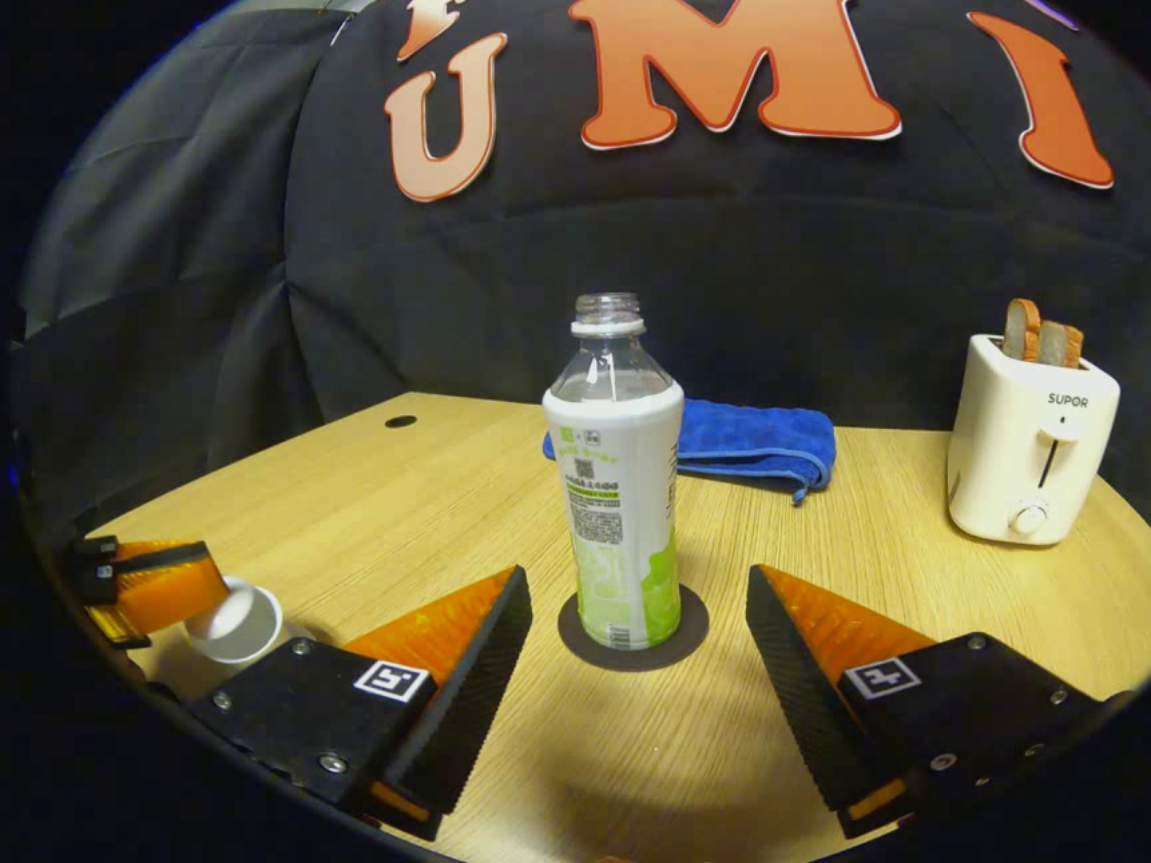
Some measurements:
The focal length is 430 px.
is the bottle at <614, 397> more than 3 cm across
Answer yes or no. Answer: yes
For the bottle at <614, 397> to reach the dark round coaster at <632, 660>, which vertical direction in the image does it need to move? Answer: down
